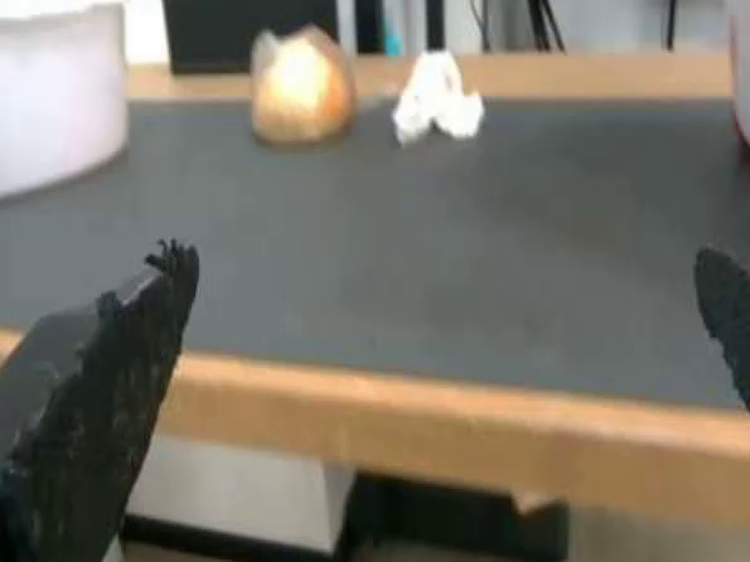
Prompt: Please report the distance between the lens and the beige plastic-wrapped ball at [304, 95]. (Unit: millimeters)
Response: About 474 millimeters.

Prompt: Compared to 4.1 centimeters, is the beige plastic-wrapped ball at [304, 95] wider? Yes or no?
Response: Yes.

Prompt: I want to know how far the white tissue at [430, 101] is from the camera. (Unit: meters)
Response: About 0.488 meters.

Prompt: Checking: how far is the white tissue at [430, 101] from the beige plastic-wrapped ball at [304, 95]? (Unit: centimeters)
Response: About 9.9 centimeters.

